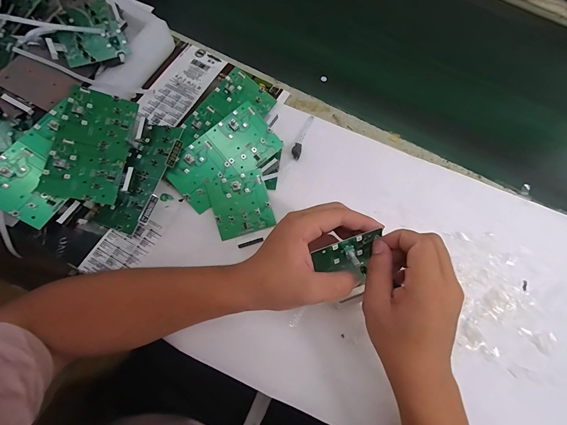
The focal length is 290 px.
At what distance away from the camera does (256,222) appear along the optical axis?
38.7 centimetres

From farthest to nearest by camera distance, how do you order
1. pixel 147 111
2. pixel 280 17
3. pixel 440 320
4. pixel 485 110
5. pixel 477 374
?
1. pixel 485 110
2. pixel 280 17
3. pixel 147 111
4. pixel 477 374
5. pixel 440 320

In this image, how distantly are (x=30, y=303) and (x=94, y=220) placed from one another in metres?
0.124

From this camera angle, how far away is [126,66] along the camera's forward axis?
413mm

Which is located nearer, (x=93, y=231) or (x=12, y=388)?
(x=12, y=388)

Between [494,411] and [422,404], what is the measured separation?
17.2 centimetres

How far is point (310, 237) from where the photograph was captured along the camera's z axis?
0.886 ft

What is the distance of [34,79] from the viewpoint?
0.388m

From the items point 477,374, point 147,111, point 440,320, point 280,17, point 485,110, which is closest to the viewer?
point 440,320

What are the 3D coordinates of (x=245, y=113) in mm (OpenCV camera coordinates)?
(-52, -136, 399)

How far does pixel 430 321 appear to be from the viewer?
0.232 metres

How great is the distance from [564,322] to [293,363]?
34.2 centimetres

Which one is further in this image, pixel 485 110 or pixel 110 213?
pixel 485 110

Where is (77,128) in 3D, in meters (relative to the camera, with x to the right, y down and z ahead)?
(-0.259, -0.106, 0.366)

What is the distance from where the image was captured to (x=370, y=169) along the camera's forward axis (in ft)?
1.401

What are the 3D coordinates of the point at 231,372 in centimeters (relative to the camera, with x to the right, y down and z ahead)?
(-5.9, 18.2, 33.0)

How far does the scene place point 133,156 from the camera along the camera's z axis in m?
0.393

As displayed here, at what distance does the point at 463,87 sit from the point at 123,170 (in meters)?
0.800

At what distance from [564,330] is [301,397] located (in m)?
0.336

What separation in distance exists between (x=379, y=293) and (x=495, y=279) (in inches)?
8.85

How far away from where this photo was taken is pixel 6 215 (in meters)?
0.352

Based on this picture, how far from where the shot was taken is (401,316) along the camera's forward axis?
243 millimetres
